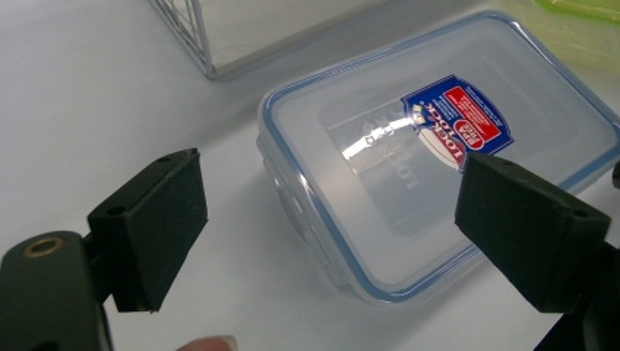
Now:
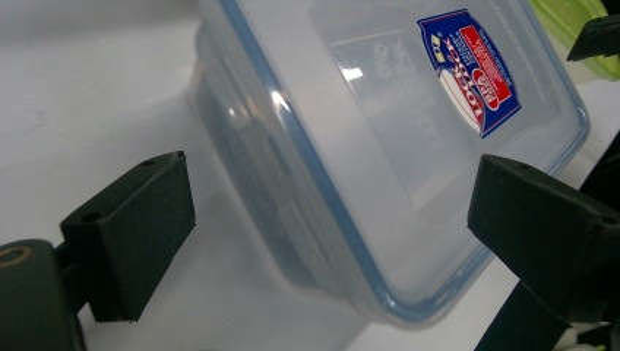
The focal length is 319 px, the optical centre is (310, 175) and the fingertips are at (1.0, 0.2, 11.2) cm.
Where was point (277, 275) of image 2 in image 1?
[330, 286]
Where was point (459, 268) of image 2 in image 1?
[438, 268]
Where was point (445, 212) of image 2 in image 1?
[421, 229]
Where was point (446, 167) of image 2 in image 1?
[423, 198]
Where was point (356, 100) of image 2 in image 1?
[348, 163]
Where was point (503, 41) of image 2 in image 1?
[497, 88]
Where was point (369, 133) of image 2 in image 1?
[359, 184]
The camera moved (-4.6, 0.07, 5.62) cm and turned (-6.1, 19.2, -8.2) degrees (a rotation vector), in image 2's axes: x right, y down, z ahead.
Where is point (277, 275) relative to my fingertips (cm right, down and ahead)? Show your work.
Same point in image 1: (330, 286)
Lens distortion: small
Corrected for the turn = (330, 286) rotated by (6.1, -19.2, 8.2) degrees = (208, 247)
Parallax in x = 208 - 277 = -69 px
Pixels from centre = 208 - 310 = -102 px
Depth = (focal length * move right - pixels from centre * move ahead) / parallax = (319 * (-4.6) - (-102) * 5.62) / (-69) = (-1467.4 - (-573.24)) / (-69) = -894.16 / (-69) = 13.0 cm
Right of the camera = (x - centre x) * depth / focal length = (277 - 310) * 13.0 / 319 = -1.3 cm
Down from the camera = (y - centre y) * depth / focal length = (275 - 175) * 13.0 / 319 = 4.1 cm
From the fingertips = (right, down, depth) - fingertips = (-1.3, 4.1, 13.0) - (1.0, 0.2, 11.2) = (-2.3, 3.9, 1.8) cm
Is that point where the fingertips would close? no
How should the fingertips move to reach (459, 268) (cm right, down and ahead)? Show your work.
Same point in image 1: (438, 268)
Lens distortion: small
Corrected for the turn = (438, 268) rotated by (6.1, -19.2, 8.2) degrees = (313, 236)
Parallax in x = 313 - 459 = -146 px
Pixels from centre = 313 - 310 = 3 px
Depth = (focal length * move right - pixels from centre * move ahead) / parallax = (319 * (-4.6) - 3 * 5.62) / (-146) = (-1467.4 - 16.86) / (-146) = -1484.26 / (-146) = 10.2 cm
Right of the camera = (x - centre x) * depth / focal length = (459 - 310) * 10.2 / 319 = 4.8 cm
Down from the camera = (y - centre y) * depth / focal length = (268 - 175) * 10.2 / 319 = 3.0 cm
From the fingertips = (right, down, depth) - fingertips = (4.8, 3.0, 10.2) - (1.0, 0.2, 11.2) = (3.8, 2.8, -1.0) cm
Is that point where the fingertips would close? no
